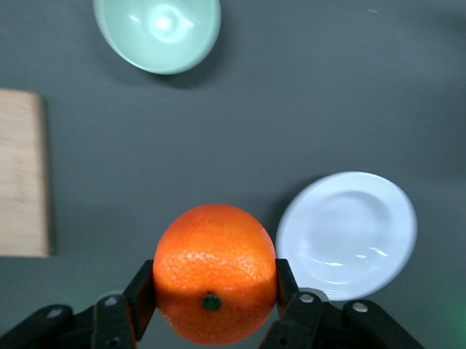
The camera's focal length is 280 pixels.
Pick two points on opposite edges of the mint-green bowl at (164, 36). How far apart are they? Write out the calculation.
True size ≈ 12.9 cm
Opposite edges: (104, 37), (217, 37)
Apparent size = 217 − 104 = 113 px
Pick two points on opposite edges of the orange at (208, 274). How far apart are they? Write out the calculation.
True size ≈ 5.9 cm
Opposite edges: (154, 277), (275, 271)
Apparent size = √((275 − 154)² + (277 − 271)²) = 121 px
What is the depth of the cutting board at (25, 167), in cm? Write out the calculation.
True size ≈ 24.0 cm
Opposite edges: (25, 91), (25, 256)
Apparent size = 256 − 91 = 165 px
Depth = focal length × true size / apparent size = 280 × 24.0 / 165 = 40.7 cm
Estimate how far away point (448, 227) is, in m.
0.483
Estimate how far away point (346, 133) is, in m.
0.428
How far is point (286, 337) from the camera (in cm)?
8.4
